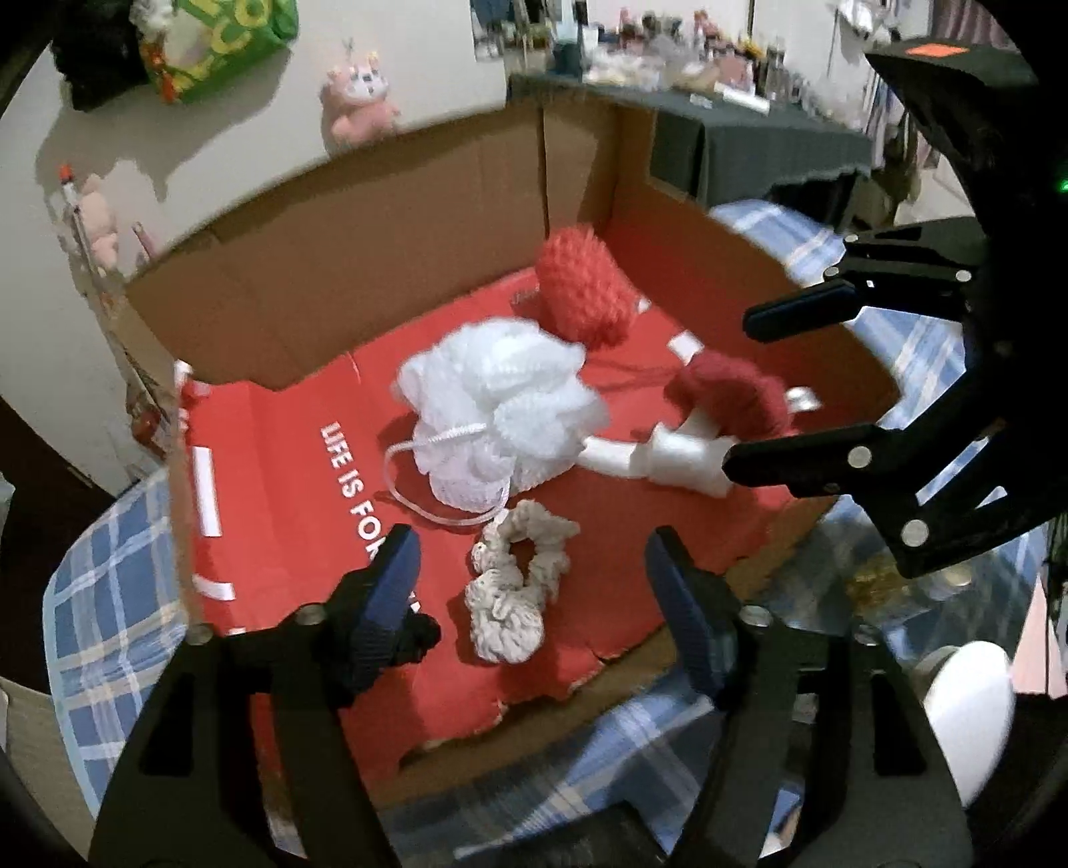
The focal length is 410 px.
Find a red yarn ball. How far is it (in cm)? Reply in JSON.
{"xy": [591, 302], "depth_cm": 24.4}
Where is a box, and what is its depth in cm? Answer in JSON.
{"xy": [406, 224], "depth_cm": 23.0}
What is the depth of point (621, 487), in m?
0.211
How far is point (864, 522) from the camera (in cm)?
18.8
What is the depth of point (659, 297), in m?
0.291
